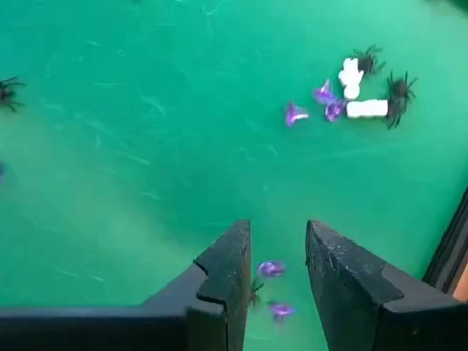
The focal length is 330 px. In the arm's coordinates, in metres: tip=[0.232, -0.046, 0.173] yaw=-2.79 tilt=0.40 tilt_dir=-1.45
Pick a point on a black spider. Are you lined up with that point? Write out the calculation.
Black spider: at (1, 93)
Where the gripper would land: (246, 209)
Gap right in the image ≈ -0.200 m
Gap up in the image ≈ 0.095 m
Image right, in the arm's axes = (cos(yaw), sin(yaw)) = (cos(-2.79), sin(-2.79)) = (-0.939, -0.344)
Image up, in the arm's axes = (-sin(yaw), cos(yaw)) = (0.344, -0.939)
Move = gap right × image right + gap up × image up = -0.200 × (-0.939, -0.344) + 0.095 × (0.344, -0.939) = (0.220, -0.020) m
Goal = tip + move = (0.232, -0.046) + (0.220, -0.020) = (0.452, -0.066) m
Distance to move = √(0.220² + (-0.020)²) = 0.221 m
Lined up (within 0.02 m)? 0.221 ≥ 0.02, so no
